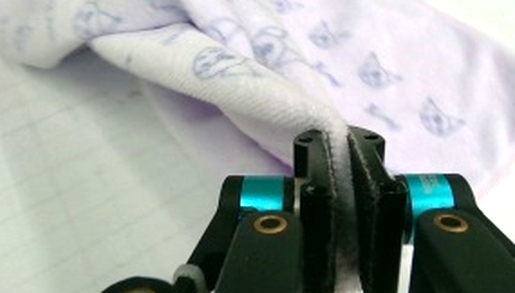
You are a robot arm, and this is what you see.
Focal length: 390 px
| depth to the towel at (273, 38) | 17.6 cm. |
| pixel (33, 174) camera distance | 23.8 cm. |
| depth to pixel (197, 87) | 16.1 cm. |
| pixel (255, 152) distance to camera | 24.1 cm. |
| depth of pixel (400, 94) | 26.3 cm. |
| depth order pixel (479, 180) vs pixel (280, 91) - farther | Pixel (479, 180). |
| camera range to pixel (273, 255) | 6.3 cm. |
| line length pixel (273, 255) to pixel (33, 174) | 21.8 cm. |
